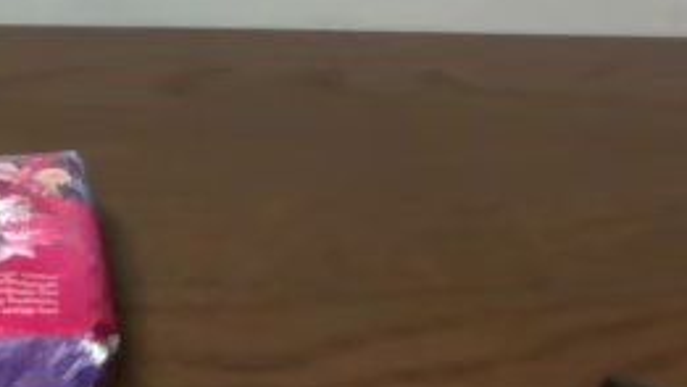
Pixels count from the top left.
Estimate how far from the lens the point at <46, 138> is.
~45.3 cm
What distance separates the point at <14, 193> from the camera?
~30.4 cm
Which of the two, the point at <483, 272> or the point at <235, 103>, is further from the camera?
The point at <235, 103>
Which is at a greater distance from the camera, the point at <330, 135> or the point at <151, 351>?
The point at <330, 135>
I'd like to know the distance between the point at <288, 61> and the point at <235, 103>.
~7.2 cm
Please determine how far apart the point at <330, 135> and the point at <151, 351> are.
~19.5 cm
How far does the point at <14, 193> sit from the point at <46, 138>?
~15.8 cm
